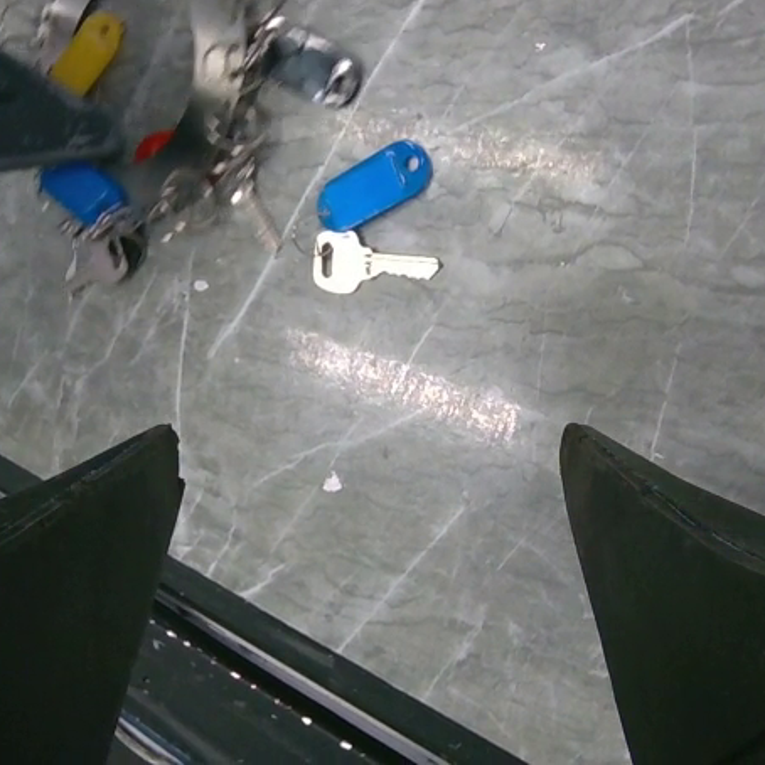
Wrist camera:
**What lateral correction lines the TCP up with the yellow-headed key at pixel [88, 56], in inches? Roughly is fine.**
5 inches left

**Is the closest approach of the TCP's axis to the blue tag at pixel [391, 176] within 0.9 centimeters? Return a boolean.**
false

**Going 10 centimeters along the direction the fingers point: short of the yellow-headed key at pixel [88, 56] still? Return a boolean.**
true

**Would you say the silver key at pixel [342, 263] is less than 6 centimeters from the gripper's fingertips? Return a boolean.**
false

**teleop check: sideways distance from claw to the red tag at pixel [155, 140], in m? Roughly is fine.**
0.10 meters left

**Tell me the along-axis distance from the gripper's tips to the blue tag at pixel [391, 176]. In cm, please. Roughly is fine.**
13 centimeters

